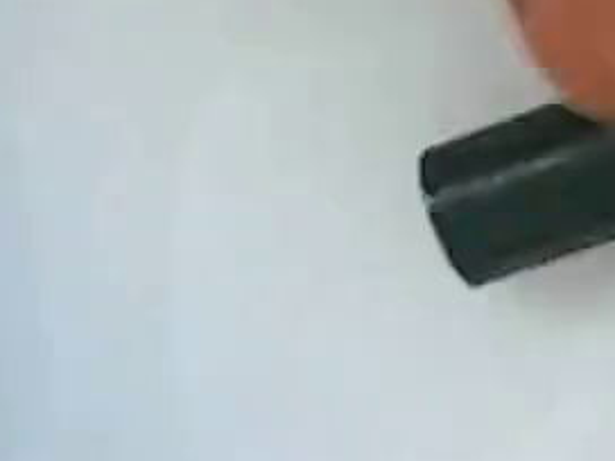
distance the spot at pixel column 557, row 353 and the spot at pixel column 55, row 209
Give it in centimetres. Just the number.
14.1
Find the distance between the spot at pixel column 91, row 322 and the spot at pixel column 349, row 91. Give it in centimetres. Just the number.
9.2
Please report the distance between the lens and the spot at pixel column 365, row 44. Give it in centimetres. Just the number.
27.6
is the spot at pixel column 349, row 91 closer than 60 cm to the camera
Yes.
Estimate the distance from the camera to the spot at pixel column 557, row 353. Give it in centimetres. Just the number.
28.0
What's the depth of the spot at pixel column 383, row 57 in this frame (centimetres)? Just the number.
27.6
